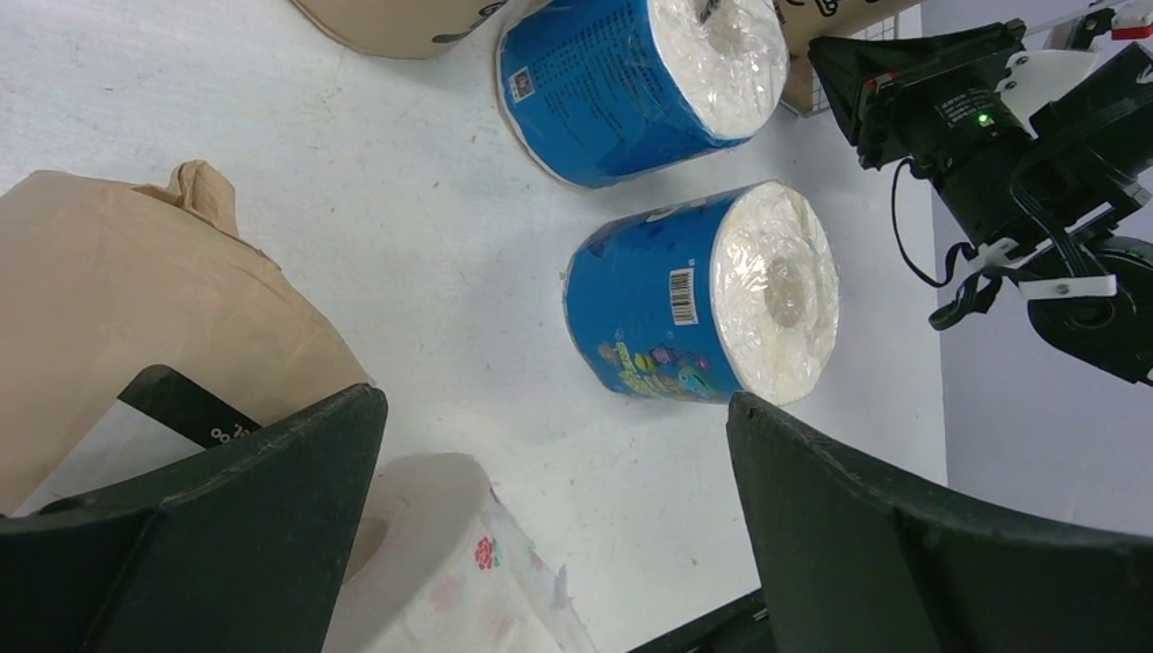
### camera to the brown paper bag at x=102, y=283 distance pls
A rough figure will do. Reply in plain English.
The range from the camera to the brown paper bag at x=102, y=283 is 127 mm.

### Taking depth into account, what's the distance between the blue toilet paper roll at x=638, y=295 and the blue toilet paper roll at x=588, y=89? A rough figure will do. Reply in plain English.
The actual distance between the blue toilet paper roll at x=638, y=295 and the blue toilet paper roll at x=588, y=89 is close to 98 mm.

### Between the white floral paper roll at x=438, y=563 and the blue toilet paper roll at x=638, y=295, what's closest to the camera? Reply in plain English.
Checking the white floral paper roll at x=438, y=563 against the blue toilet paper roll at x=638, y=295, the one with less depth is the white floral paper roll.

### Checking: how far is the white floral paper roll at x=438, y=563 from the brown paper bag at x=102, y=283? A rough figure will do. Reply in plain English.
The distance from the white floral paper roll at x=438, y=563 to the brown paper bag at x=102, y=283 is 107 mm.

